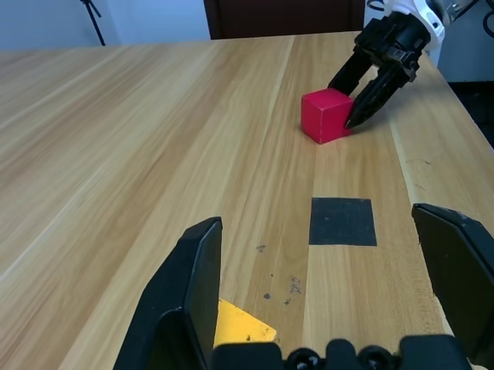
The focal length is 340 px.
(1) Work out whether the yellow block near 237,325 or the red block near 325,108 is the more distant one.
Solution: red block
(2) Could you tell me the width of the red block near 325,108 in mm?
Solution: 49
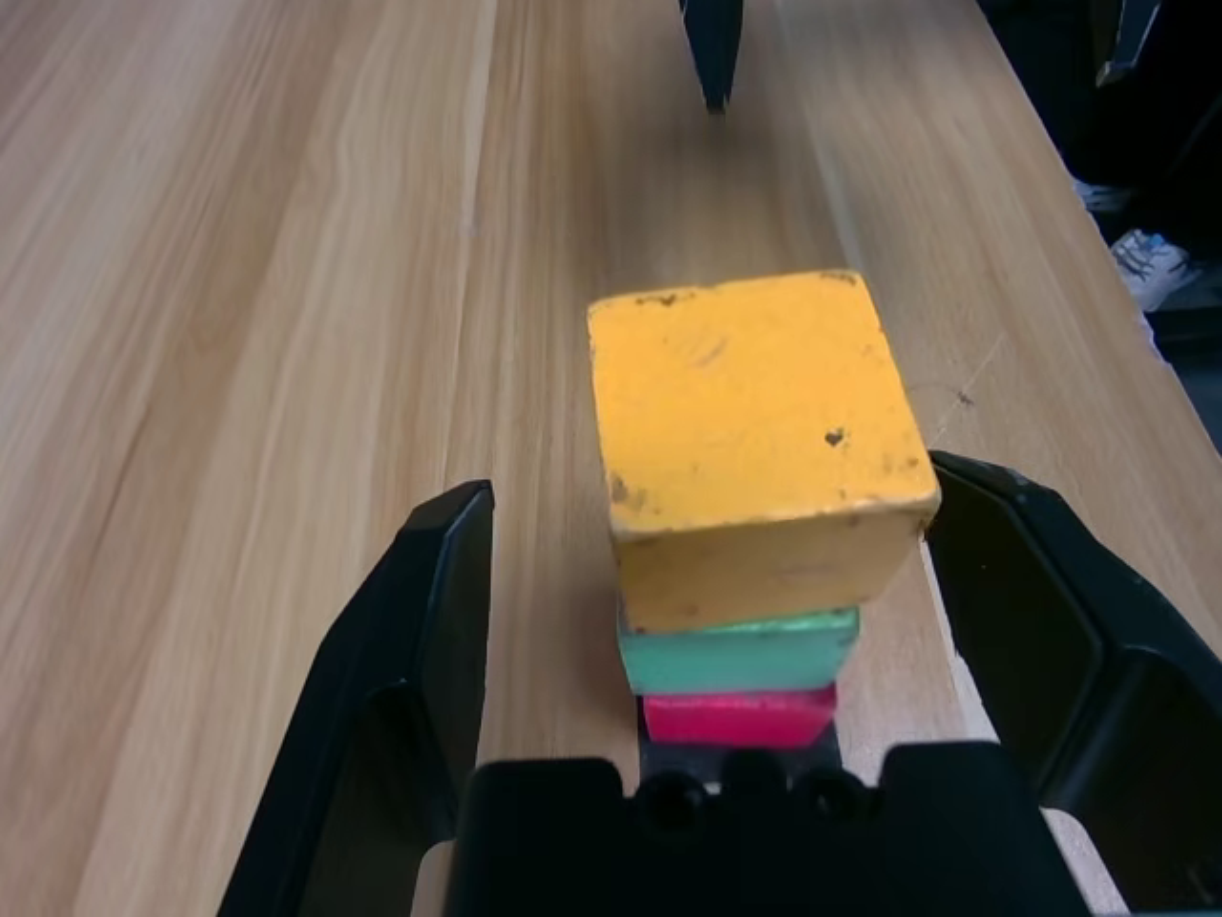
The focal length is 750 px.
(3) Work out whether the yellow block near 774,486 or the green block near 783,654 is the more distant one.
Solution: green block
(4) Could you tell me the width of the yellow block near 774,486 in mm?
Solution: 40
